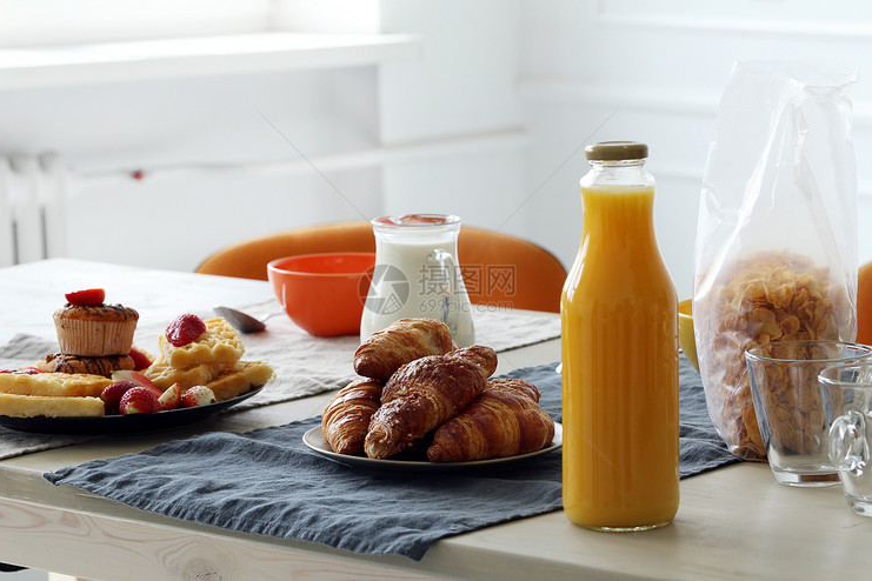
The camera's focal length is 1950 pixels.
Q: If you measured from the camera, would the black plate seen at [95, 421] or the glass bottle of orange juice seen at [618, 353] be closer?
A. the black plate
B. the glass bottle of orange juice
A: B
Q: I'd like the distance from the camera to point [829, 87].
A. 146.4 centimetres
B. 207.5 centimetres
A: A
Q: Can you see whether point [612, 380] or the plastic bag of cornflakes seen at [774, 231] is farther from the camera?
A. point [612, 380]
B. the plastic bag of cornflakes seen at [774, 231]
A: B
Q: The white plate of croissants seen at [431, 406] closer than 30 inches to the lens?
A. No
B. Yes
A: A
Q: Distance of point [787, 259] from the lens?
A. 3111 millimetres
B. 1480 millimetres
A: B
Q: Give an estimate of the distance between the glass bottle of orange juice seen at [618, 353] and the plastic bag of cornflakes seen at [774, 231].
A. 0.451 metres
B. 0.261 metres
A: B
